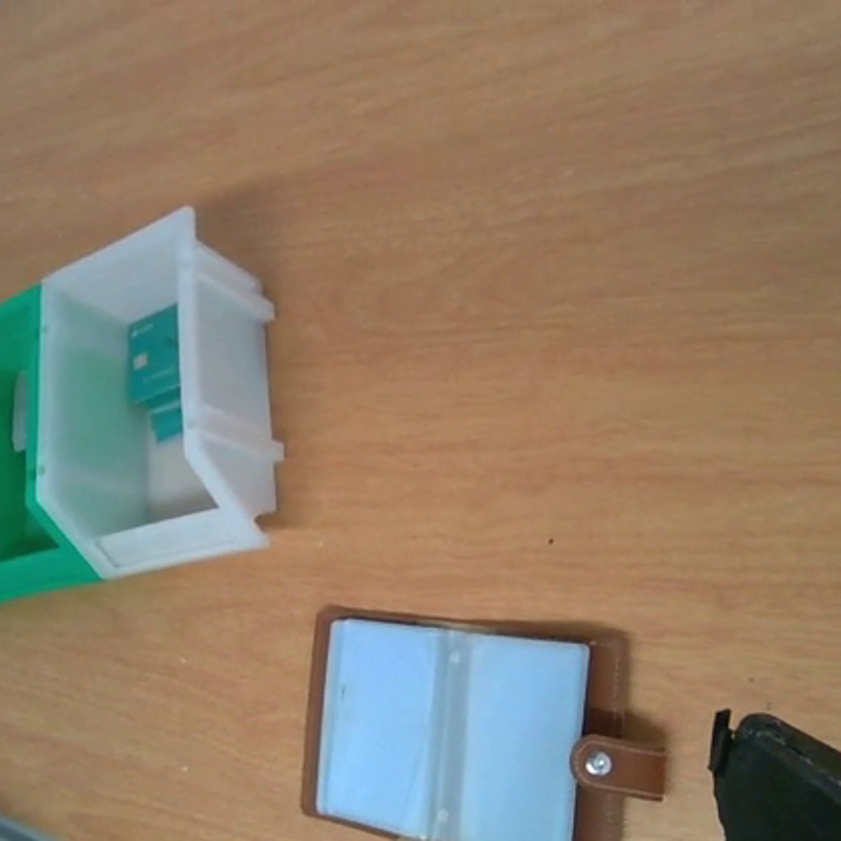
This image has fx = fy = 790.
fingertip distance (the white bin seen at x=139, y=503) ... 42.4 centimeters
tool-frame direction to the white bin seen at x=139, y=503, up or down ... down
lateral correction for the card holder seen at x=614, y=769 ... right 10.5 centimeters
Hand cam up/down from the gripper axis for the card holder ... down
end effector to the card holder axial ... 15.9 centimeters
